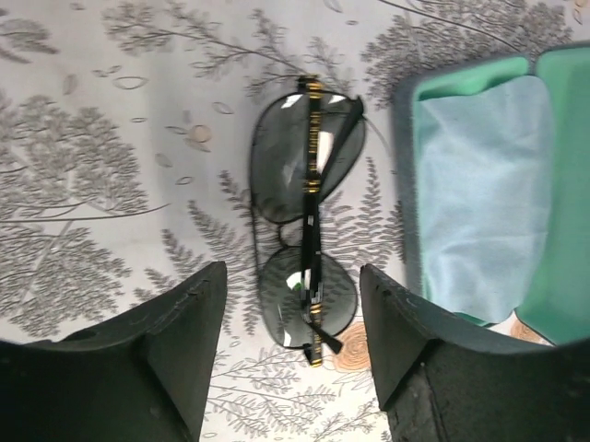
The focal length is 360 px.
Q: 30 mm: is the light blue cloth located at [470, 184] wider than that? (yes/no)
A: Yes
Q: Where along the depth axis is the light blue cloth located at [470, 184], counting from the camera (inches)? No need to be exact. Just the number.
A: 7
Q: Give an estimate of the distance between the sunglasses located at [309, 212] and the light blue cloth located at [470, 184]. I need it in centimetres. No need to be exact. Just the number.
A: 9
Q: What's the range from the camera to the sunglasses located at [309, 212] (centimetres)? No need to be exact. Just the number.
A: 17
